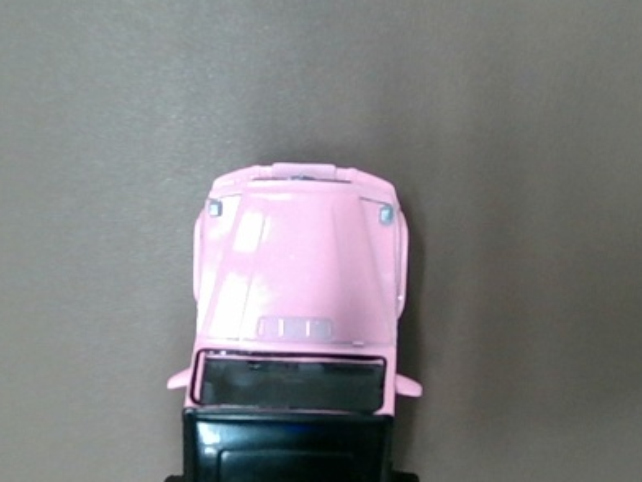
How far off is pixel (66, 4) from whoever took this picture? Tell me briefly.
Roughly 178 millimetres from the viewpoint.
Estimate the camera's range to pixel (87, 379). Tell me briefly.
About 186 millimetres.
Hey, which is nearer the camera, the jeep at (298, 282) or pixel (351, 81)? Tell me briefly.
Closer: the jeep at (298, 282)
